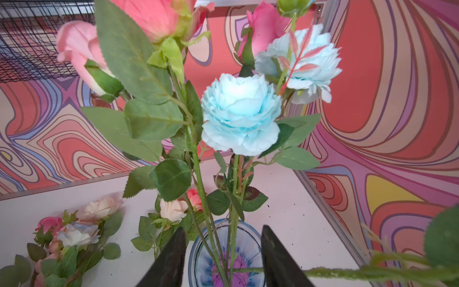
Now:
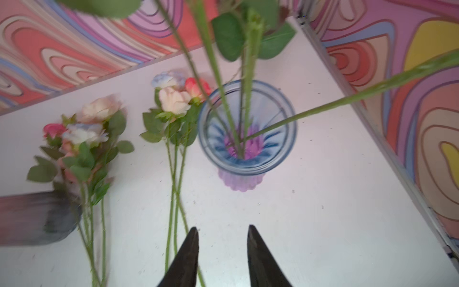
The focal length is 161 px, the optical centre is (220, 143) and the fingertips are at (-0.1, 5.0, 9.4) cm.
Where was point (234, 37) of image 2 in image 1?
[223, 200]
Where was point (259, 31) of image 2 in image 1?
[241, 198]
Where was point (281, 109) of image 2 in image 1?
[260, 251]
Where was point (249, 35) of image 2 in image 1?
[234, 200]
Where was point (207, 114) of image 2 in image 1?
[199, 246]
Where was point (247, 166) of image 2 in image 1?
out of view
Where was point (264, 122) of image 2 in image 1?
[248, 255]
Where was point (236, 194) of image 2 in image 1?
out of view
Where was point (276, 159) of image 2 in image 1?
out of view
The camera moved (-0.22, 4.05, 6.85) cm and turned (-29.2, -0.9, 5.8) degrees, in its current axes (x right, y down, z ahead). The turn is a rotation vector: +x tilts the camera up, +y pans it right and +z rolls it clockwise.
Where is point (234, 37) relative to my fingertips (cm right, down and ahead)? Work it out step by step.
Same point in image 1: (223, 200)
Lens distortion: small, but non-square pixels can throw off triangulation
Depth by eye: about 12.4 cm
Right of the camera: about 1.1 cm
Down from the camera: about -7.7 cm
From the fingertips = (right, down, depth) - fingertips = (1.1, -7.7, 12.4) - (-0.1, 5.0, 9.4) = (1.2, -12.7, 3.0) cm
Between the fingers? no
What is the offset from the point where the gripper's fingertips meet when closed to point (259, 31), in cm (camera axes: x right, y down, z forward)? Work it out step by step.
Same point in image 1: (241, 198)
Lens distortion: small, but non-square pixels can throw off triangulation
Depth by eye: about 12.6 cm
Right of the camera: about 3.1 cm
Down from the camera: about -8.2 cm
From the fingertips = (right, down, depth) - fingertips = (3.1, -8.2, 12.6) - (-0.1, 5.0, 9.4) = (3.2, -13.2, 3.2) cm
Between the fingers? no
